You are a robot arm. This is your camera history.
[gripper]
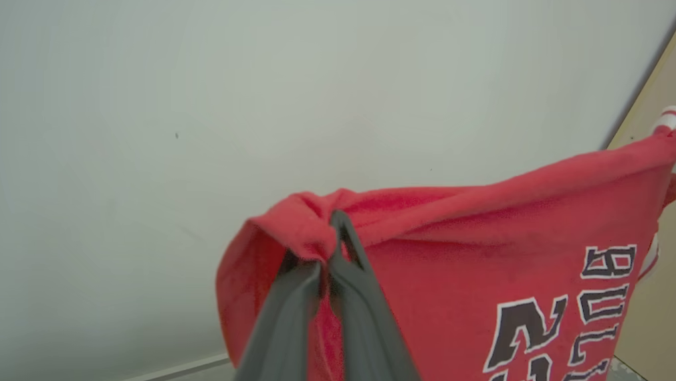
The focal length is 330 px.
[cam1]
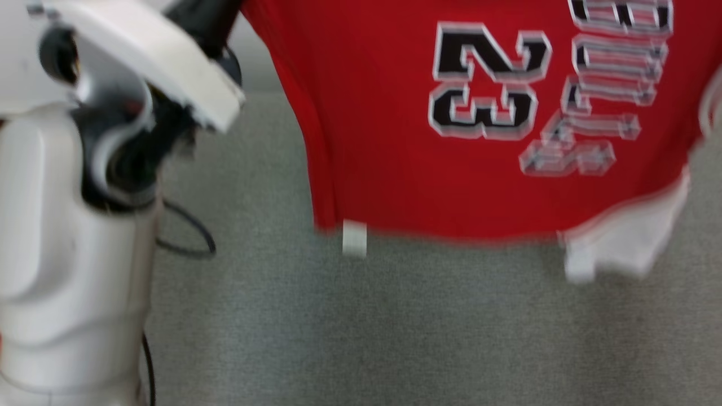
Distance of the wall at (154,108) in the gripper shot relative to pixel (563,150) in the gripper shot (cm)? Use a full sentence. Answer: distance from pixel (563,150) in the gripper shot to the wall at (154,108) in the gripper shot is roughly 97 cm
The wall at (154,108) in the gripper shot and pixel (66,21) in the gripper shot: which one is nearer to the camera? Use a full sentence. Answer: Of pixel (66,21) in the gripper shot and the wall at (154,108) in the gripper shot, the one nearer the lens is pixel (66,21) in the gripper shot.
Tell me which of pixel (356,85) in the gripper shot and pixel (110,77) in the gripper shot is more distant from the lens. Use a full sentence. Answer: From the camera's viewpoint, the farther of pixel (356,85) in the gripper shot and pixel (110,77) in the gripper shot is pixel (356,85) in the gripper shot.
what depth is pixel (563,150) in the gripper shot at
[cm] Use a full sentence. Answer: In camera coordinates, pixel (563,150) in the gripper shot has a depth of 90 cm.
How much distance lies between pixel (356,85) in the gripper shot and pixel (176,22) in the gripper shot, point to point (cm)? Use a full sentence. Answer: Taking depth into account, pixel (356,85) in the gripper shot and pixel (176,22) in the gripper shot are 27 cm apart.
